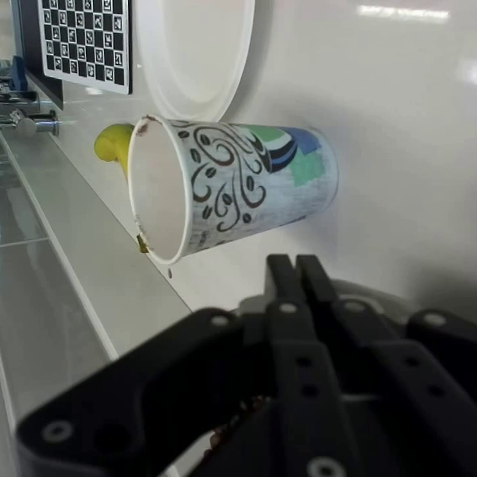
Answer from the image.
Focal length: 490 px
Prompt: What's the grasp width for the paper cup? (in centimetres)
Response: Approximately 6.7 centimeters

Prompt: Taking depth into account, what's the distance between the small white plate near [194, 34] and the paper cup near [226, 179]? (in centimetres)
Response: Approximately 24.1 centimeters

